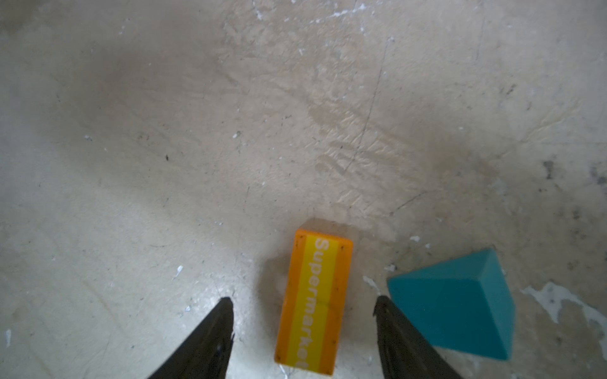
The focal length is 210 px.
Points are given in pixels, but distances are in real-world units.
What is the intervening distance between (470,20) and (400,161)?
0.092m

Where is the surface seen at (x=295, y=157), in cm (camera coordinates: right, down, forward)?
(-0.5, -1.6, 12.3)

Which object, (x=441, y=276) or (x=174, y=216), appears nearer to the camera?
(x=441, y=276)

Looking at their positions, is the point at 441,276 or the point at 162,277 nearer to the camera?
the point at 441,276

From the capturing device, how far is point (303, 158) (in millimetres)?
122

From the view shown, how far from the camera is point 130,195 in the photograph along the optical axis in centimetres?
12.5

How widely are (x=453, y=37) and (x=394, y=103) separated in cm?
5.3

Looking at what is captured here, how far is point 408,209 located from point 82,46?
0.729 feet

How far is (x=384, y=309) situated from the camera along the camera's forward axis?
81 millimetres

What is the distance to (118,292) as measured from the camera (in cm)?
11.9

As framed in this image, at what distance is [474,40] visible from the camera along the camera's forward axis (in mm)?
125

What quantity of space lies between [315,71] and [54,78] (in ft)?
0.544

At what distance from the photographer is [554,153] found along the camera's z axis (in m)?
0.116

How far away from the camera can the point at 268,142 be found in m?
0.124

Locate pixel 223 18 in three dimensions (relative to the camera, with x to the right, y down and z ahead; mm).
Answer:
(-50, -100, 134)

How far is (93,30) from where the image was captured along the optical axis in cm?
13.8

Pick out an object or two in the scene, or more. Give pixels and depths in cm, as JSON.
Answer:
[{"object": "orange block", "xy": [313, 302], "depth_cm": 10.0}, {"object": "teal wedge", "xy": [459, 305], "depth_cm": 9.0}]
